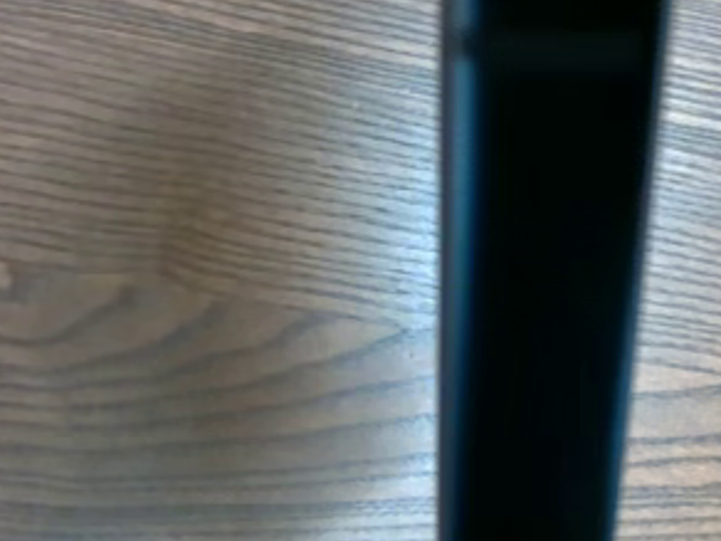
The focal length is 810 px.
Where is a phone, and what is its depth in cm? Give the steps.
Position in the image: (537, 305)
Opposite edges: (441, 326), (634, 330)
Span in pixels = √((634 − 441)² + (330 − 326)²) = 193 px
True span ≈ 1.1 cm
Distance = focal length × true span / span in pixels = 810 × 1.1 / 193 = 4.6 cm
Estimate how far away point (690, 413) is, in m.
0.31
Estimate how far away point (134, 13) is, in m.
0.26
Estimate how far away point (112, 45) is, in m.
0.26
